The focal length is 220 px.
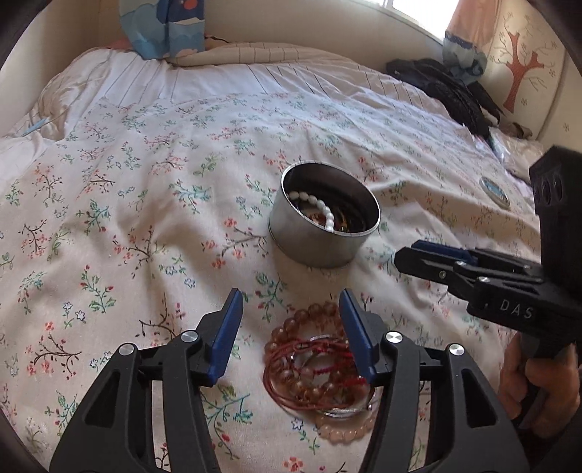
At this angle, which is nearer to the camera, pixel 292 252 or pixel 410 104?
pixel 292 252

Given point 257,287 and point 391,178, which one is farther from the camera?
point 391,178

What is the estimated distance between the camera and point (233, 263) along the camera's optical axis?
0.172m

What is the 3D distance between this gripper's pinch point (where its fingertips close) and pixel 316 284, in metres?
0.063

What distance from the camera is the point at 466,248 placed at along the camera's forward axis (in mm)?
245

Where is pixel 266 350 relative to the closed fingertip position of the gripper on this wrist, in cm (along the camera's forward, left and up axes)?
(1.0, 1.5, -4.3)

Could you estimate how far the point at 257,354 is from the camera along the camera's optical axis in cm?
14.0

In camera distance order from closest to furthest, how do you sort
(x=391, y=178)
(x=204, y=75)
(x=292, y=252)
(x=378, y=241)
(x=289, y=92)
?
(x=292, y=252)
(x=378, y=241)
(x=391, y=178)
(x=289, y=92)
(x=204, y=75)

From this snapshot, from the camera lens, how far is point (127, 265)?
0.565 ft

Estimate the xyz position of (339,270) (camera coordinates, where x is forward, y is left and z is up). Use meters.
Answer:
(0.204, -0.047, -0.031)

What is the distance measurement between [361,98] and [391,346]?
67.3 cm

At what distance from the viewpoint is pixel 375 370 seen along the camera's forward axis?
6.3 cm

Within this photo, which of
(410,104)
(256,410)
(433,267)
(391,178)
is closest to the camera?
(256,410)

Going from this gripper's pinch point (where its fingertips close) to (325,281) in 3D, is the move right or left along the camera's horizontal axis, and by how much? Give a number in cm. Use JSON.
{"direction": "right", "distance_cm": 3.2}

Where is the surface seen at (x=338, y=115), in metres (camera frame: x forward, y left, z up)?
(0.403, -0.102, 0.248)

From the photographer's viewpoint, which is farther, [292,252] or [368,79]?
[368,79]

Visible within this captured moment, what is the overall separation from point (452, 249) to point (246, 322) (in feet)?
0.564

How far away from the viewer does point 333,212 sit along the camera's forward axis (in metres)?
0.235

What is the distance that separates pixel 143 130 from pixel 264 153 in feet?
0.726

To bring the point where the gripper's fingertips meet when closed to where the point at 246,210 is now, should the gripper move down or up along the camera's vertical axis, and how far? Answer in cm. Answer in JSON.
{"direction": "up", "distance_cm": 6.1}

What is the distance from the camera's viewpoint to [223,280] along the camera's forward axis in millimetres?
167

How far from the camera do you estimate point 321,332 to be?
160 mm

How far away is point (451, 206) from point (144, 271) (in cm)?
38.7

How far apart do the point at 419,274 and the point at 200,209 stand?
0.626 ft

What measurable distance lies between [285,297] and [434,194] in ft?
0.807

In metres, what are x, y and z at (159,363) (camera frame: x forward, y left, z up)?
(0.064, 0.048, -0.047)

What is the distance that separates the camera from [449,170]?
1.103 feet
